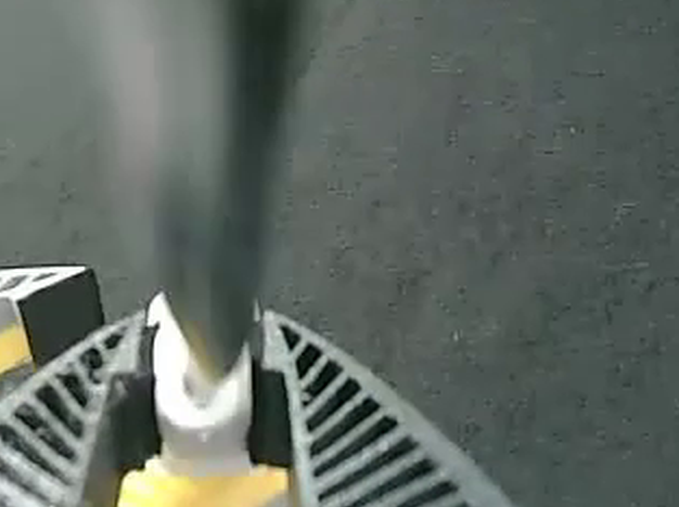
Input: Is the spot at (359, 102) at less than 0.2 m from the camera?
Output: no
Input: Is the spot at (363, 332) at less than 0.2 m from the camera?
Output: no
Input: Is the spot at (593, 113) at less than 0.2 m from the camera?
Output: no
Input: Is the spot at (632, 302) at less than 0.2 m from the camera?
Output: no
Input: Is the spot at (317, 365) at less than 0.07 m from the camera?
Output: no
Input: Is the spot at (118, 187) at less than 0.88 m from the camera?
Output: yes
